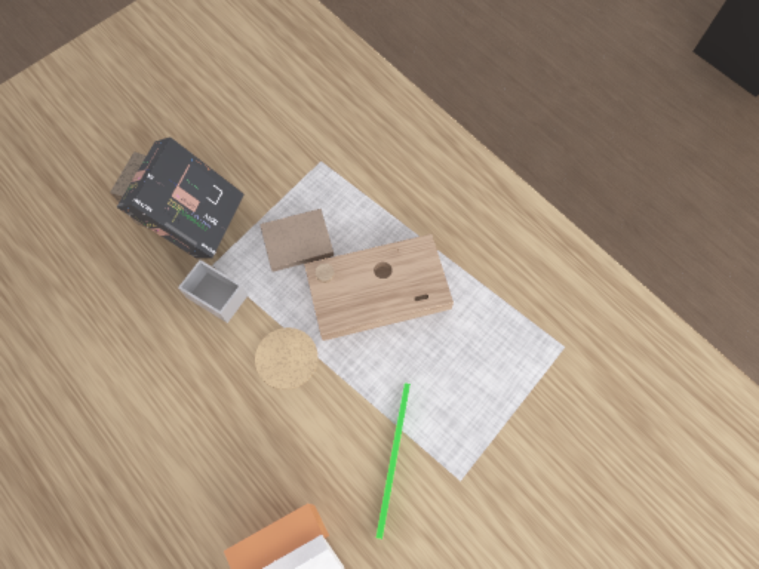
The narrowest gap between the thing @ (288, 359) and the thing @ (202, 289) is 5.8 centimetres.
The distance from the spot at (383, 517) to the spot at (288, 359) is 24.3 centimetres.
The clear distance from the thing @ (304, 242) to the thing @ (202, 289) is 4.8 centimetres.
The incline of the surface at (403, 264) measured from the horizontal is 0 deg.
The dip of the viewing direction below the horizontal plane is 69 deg.
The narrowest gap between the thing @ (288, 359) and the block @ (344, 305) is 1.1 centimetres.
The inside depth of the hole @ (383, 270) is 1.8 centimetres.
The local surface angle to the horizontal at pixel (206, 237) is 51 deg.
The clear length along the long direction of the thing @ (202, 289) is 6.7 centimetres.
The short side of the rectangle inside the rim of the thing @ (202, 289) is 4.3 centimetres.
